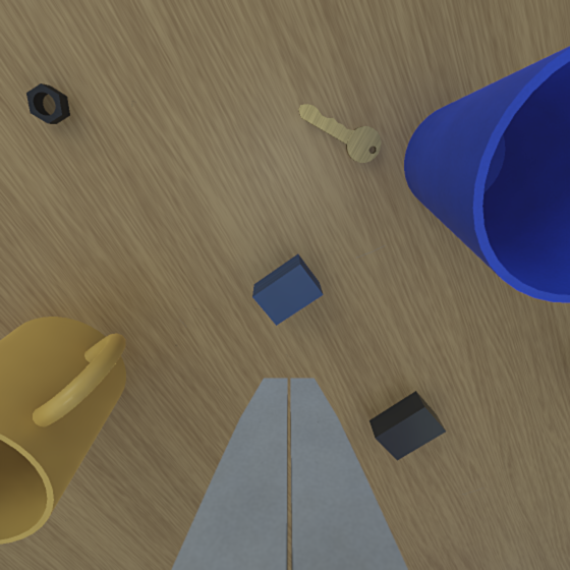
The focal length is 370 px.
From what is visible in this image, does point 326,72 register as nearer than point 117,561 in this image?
Yes

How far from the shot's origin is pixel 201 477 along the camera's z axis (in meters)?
0.30

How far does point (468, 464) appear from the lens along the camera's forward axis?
30.2 cm

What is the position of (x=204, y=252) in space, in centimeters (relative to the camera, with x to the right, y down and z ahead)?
(-5.0, -2.0, 22.8)

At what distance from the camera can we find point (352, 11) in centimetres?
18.2

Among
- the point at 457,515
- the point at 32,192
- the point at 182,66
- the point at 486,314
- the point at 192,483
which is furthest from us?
the point at 457,515

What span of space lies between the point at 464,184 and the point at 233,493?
112 mm

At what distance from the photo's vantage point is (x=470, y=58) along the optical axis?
19.1 centimetres

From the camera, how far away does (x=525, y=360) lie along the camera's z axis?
0.26m

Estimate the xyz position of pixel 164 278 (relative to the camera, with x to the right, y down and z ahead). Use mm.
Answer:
(-76, -4, 233)

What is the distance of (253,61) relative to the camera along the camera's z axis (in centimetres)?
19.0

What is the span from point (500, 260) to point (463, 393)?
0.538 ft

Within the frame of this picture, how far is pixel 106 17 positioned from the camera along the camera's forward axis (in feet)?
0.59

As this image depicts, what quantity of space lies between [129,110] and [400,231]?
6.60 inches

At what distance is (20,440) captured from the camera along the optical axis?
0.540 feet

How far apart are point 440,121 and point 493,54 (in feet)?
0.21

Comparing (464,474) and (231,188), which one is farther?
(464,474)
